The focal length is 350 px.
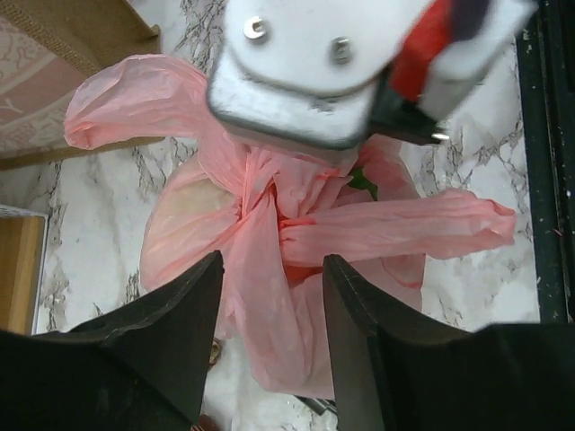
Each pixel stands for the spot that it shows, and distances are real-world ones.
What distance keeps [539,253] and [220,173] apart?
281 mm

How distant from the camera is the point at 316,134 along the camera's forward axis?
0.08m

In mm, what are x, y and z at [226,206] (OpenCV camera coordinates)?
(-39, -8, 217)

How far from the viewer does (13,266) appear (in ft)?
1.23

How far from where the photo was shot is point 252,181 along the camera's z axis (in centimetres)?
21.0

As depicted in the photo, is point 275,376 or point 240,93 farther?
point 275,376

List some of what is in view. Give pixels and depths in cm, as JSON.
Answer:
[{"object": "knot", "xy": [260, 193], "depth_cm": 20.8}]

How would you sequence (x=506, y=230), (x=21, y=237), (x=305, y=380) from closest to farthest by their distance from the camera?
(x=506, y=230)
(x=305, y=380)
(x=21, y=237)

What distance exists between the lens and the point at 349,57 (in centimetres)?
7.7

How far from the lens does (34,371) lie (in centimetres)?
4.2

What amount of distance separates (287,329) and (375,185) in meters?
0.11

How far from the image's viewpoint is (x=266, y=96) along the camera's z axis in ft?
0.27

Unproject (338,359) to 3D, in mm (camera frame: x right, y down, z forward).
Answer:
(15, 43, 108)

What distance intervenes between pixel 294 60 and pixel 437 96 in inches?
1.31

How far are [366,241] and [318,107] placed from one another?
0.344ft

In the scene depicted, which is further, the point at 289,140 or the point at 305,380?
the point at 305,380

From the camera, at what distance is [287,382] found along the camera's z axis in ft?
0.63

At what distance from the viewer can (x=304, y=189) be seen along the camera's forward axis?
0.669ft
